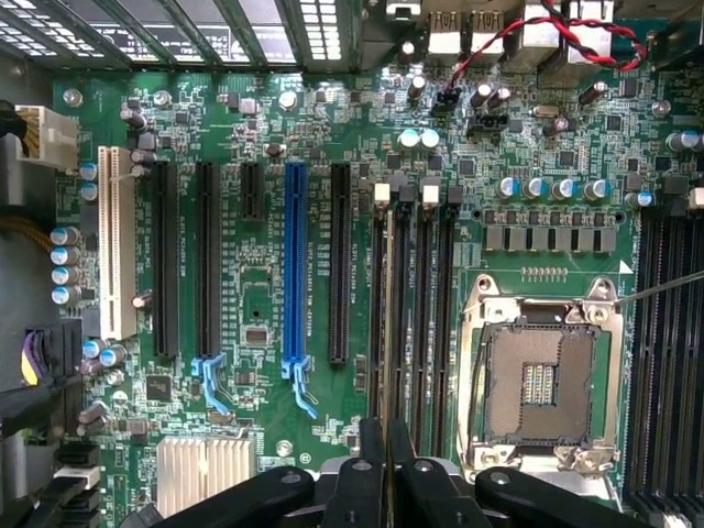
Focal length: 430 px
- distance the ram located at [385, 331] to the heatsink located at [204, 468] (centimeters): 10.8
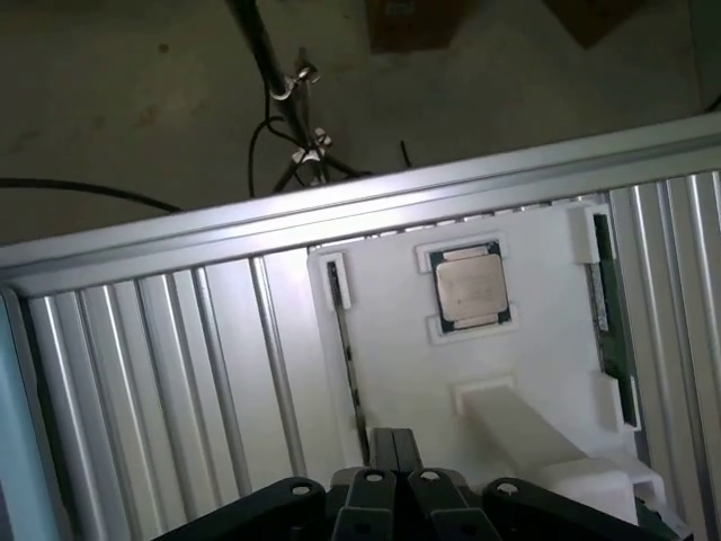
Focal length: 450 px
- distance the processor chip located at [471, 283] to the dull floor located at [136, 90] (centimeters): 114.7
